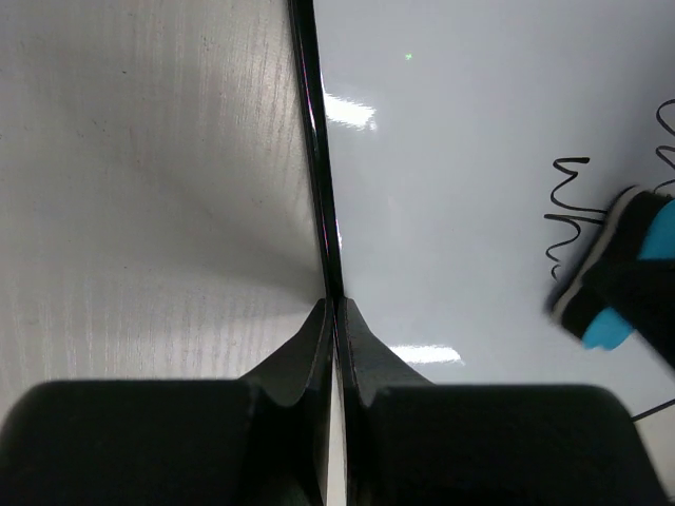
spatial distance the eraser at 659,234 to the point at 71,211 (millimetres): 206
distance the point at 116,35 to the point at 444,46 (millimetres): 87
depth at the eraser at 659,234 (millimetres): 163
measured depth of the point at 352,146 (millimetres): 125
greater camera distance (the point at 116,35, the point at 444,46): point at 444,46
